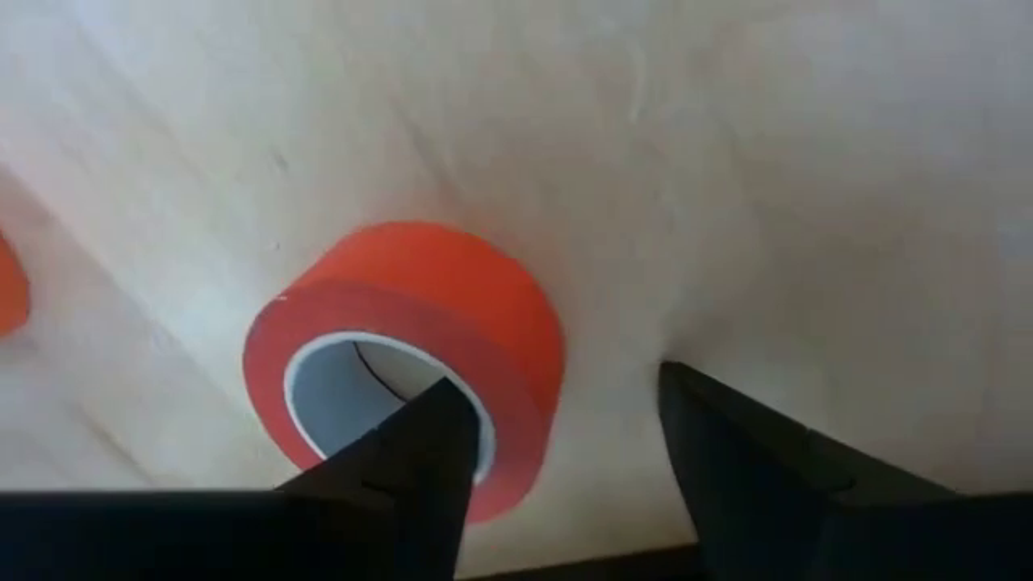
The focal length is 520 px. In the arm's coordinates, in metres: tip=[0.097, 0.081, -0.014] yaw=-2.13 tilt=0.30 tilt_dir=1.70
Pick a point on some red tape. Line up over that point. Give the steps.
Red tape: at (410, 349)
Where the gripper would land: (568, 381)
Gap right in the image ≈ -0.022 m
Gap up in the image ≈ 0.023 m
Image right, in the arm's axes = (cos(yaw), sin(yaw)) = (cos(-2.13), sin(-2.13)) = (-0.531, -0.848)
Image up, in the arm's axes = (-sin(yaw), cos(yaw)) = (0.848, -0.531)
Move = gap right · image right + gap up · image up = -0.022 · (-0.531, -0.848) + 0.023 · (0.848, -0.531) = (0.031, 0.006) m
Target = tip + move = (0.097, 0.081) + (0.031, 0.006) = (0.128, 0.087) m
Distance to move = √(0.031² + 0.006²) = 0.032 m
Already lined up (within 0.02 m)? 0.032 ≥ 0.02, so no
